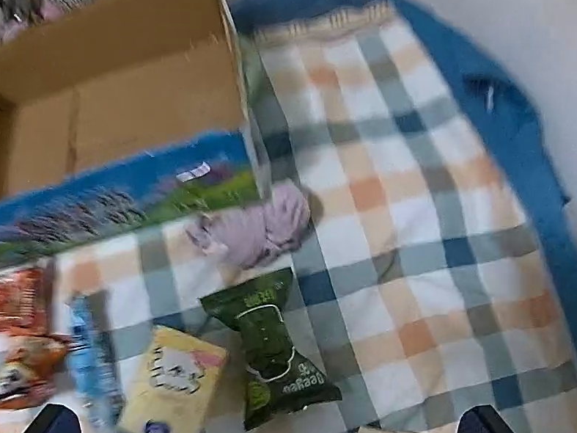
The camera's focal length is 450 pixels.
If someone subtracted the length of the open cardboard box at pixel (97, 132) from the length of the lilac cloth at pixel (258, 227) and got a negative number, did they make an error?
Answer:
no
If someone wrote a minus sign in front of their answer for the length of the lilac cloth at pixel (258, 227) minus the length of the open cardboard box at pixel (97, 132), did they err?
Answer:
no
